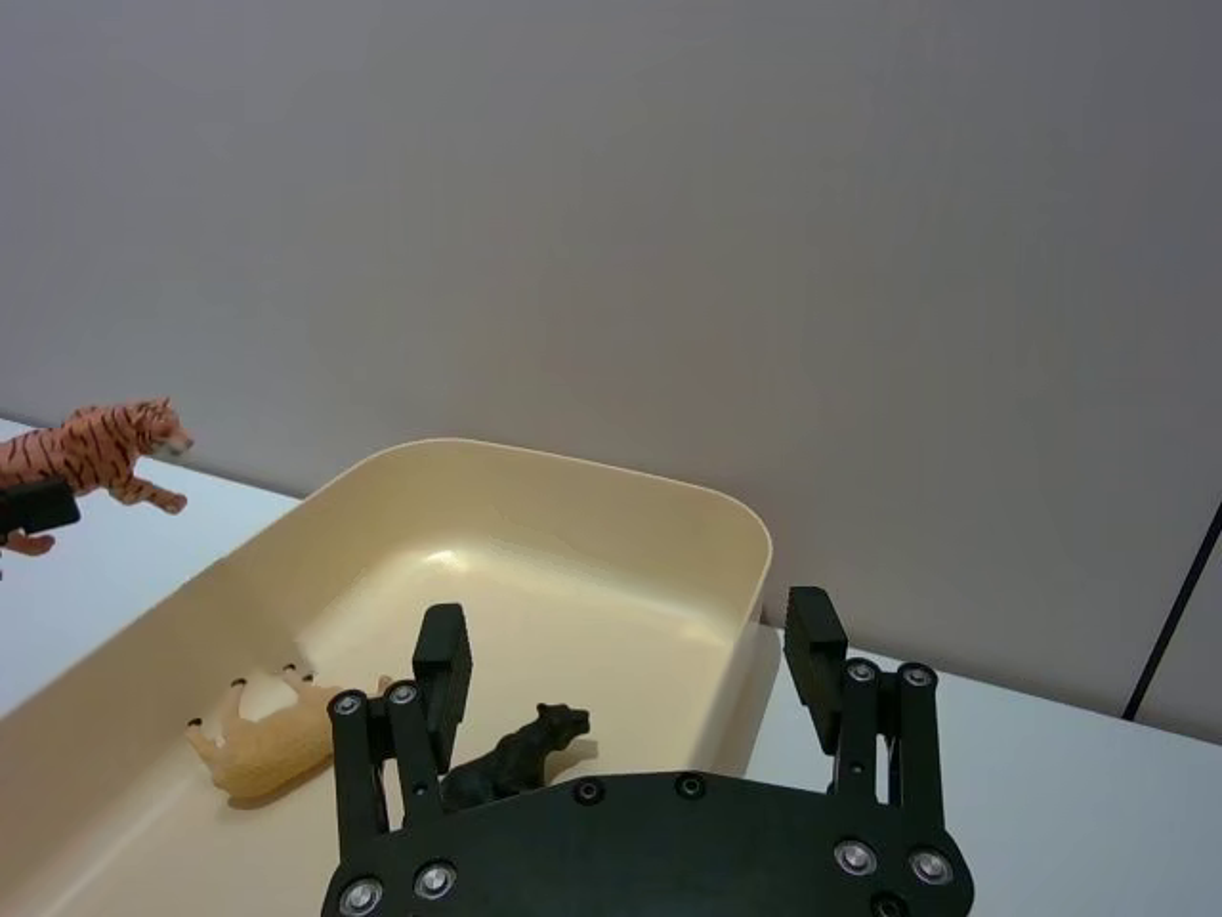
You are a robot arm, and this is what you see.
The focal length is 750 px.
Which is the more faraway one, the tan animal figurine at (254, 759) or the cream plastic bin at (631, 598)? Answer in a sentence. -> Ranking the tan animal figurine at (254, 759) and the cream plastic bin at (631, 598) by depth, the farther comes out as the cream plastic bin.
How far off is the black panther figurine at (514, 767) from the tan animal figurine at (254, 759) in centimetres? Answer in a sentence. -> Taking depth into account, the tan animal figurine at (254, 759) and the black panther figurine at (514, 767) are 11.8 centimeters apart.
